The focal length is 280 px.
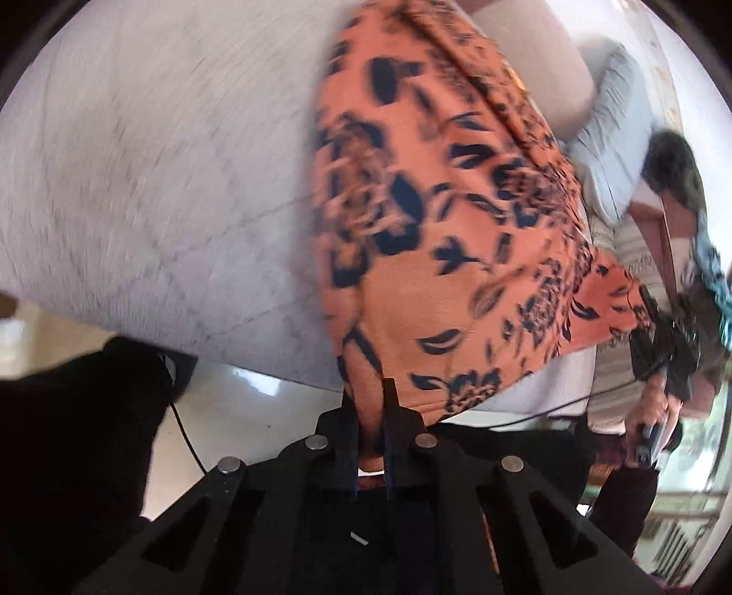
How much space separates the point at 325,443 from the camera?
0.075 meters

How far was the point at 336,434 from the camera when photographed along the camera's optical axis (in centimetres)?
8.4

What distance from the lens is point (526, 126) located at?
0.781ft

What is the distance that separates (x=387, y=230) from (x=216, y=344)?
0.080m

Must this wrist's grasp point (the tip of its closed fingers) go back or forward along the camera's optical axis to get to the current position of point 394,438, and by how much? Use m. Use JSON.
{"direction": "back", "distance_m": 0.050}

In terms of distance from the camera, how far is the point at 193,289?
8.3 centimetres

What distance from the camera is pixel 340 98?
8.9 cm

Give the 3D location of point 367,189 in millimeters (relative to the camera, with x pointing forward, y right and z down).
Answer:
(102, 1, -49)

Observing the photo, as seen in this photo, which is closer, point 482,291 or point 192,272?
point 192,272

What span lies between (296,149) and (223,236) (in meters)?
0.040

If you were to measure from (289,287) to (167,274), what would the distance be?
46 mm

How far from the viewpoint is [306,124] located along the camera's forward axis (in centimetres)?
8.7

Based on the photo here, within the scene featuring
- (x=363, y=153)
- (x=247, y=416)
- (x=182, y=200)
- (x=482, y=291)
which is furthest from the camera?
(x=247, y=416)

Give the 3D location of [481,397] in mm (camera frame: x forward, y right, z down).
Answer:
(180, 82, 59)

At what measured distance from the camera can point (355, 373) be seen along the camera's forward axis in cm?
10.3

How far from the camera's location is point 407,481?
65mm

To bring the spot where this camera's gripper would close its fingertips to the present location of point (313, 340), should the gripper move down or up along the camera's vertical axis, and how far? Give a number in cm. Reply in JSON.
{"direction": "up", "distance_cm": 2.4}

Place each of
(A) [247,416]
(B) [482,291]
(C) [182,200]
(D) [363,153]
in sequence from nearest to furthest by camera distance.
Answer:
(C) [182,200] < (D) [363,153] < (B) [482,291] < (A) [247,416]

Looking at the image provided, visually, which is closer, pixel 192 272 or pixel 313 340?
pixel 192 272

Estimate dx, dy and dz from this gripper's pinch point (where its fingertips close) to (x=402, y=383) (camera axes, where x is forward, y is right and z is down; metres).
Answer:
(0.005, 0.019, 0.000)

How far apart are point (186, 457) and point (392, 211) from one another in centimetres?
56.2

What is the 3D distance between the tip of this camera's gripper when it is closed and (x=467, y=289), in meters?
0.074

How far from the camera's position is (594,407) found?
612 mm

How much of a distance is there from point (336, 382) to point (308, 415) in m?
0.478

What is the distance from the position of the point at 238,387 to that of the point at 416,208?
1.577ft

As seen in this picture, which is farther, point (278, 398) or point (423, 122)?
point (278, 398)

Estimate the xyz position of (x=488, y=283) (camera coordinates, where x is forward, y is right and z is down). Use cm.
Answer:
(15.2, 7.2, -1.8)
